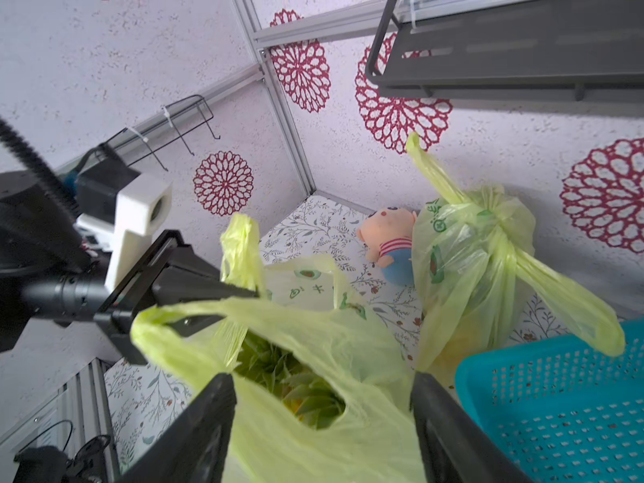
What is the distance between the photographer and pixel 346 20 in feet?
1.480

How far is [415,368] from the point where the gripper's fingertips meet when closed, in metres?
0.375

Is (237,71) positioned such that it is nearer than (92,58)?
No

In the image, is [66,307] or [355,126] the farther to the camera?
[355,126]

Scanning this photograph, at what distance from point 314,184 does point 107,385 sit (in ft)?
2.438

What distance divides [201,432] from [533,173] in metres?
0.526

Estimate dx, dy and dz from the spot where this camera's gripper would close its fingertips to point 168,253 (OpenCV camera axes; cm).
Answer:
(-14.0, -3.9, 14.9)

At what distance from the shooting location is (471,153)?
475mm

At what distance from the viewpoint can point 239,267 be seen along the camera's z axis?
0.756 ft

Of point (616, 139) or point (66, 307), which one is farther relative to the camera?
point (616, 139)

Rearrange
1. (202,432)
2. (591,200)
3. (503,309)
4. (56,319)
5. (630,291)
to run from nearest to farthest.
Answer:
(202,432) → (56,319) → (503,309) → (591,200) → (630,291)

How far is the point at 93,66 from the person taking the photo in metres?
0.510

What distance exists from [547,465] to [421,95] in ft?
1.510

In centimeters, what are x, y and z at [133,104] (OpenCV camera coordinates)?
(-39.9, -27.0, 56.6)

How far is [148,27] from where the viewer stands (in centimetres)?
54.1

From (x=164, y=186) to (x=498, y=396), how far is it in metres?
0.454

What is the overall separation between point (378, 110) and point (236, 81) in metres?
0.363

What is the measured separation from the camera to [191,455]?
0.070 meters

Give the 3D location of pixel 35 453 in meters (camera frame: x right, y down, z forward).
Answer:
(-0.396, 0.273, 0.380)

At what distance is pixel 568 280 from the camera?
0.279 m

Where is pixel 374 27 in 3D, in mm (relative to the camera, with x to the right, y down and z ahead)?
(90, -343, 458)

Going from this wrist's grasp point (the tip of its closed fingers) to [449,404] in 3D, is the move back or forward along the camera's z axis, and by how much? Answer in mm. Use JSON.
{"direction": "back", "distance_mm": 18}

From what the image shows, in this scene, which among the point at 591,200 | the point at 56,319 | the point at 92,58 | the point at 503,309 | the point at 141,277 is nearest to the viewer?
the point at 141,277

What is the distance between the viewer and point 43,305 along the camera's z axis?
0.231 m

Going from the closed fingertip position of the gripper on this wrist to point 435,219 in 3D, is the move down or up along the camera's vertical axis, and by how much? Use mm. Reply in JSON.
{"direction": "up", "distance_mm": 76}

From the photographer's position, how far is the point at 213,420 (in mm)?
81

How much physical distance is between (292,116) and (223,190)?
28.3 cm
